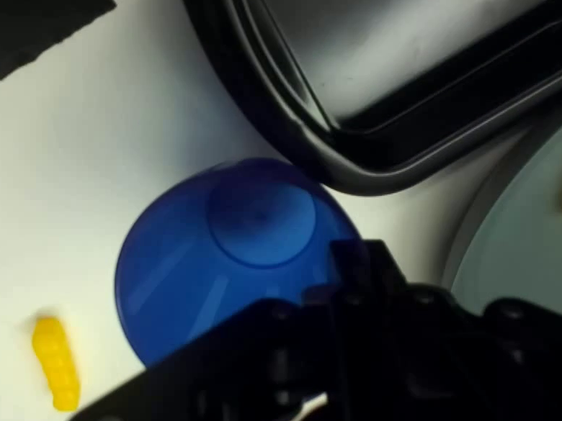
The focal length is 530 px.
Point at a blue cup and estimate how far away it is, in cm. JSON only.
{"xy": [226, 264], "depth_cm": 17.5}
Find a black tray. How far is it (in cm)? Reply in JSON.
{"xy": [413, 26], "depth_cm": 20.8}
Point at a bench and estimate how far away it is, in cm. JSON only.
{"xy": [11, 220], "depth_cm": 21.6}
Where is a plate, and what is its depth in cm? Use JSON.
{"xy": [536, 257], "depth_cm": 28.1}
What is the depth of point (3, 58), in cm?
18.8
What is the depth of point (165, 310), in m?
0.167
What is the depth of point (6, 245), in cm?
22.0
